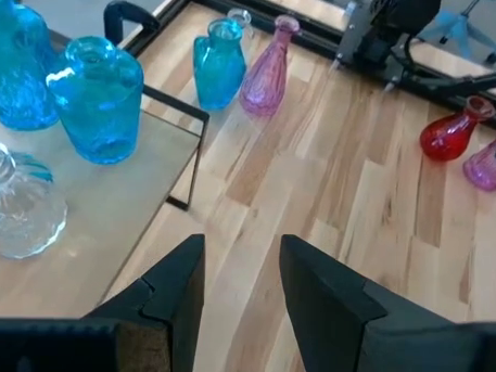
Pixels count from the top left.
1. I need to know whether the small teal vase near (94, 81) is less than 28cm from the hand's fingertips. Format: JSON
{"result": true}
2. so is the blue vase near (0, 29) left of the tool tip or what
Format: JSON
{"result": true}
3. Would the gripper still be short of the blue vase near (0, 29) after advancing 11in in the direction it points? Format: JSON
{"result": false}
